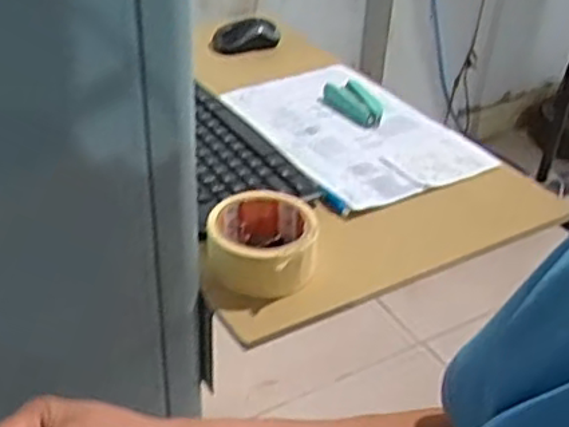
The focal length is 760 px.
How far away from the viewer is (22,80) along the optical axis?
46.0 cm

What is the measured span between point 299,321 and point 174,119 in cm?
20.8

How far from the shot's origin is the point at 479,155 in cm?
88.3

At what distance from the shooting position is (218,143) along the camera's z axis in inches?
32.95

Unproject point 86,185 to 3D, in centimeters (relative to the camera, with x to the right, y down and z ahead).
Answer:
(-14.0, -2.0, 53.5)

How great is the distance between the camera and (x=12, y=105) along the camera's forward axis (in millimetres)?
466

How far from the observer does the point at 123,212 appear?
0.563m

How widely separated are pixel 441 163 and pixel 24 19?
1.740ft

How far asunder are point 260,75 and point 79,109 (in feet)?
2.160

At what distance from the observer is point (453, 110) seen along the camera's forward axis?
9.135ft

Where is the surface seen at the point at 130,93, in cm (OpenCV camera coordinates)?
(-10.4, -8.1, 51.4)

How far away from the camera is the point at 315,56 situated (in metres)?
1.155

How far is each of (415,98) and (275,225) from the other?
2.061 meters

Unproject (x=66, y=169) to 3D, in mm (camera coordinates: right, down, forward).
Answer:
(-149, -30, 517)

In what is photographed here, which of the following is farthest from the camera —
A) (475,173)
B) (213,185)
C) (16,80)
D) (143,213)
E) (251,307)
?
(475,173)

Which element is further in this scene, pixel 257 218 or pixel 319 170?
pixel 319 170

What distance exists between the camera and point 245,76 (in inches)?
44.35

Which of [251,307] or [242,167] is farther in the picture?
[242,167]

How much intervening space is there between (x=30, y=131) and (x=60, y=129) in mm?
20

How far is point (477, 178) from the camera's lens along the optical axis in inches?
33.78

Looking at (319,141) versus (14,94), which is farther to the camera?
(319,141)

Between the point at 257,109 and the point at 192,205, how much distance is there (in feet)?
1.168

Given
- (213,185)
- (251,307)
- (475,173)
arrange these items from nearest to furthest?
1. (251,307)
2. (213,185)
3. (475,173)
